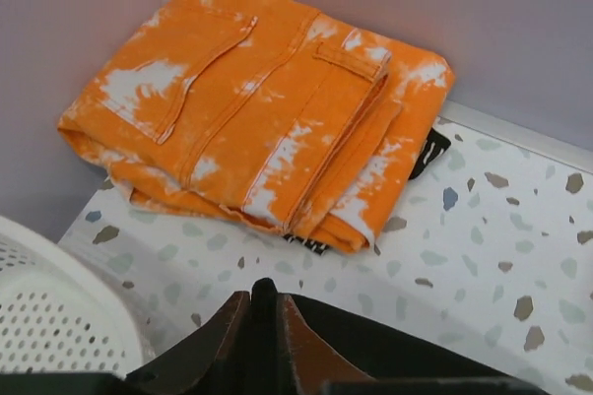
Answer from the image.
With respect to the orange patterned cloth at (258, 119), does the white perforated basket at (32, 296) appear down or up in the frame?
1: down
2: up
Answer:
1
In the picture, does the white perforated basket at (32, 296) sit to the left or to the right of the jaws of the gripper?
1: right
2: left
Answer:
2
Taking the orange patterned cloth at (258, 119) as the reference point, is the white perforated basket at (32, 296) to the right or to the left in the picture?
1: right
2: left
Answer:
2
